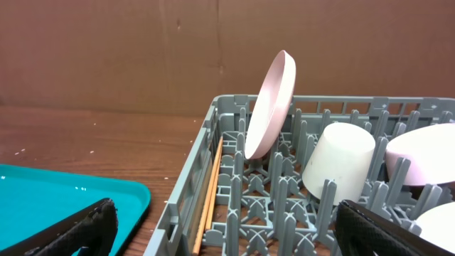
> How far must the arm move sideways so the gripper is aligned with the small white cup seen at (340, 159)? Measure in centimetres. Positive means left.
-12.9
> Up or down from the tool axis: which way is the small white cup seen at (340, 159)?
down
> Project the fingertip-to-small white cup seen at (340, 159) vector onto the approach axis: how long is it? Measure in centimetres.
15.1
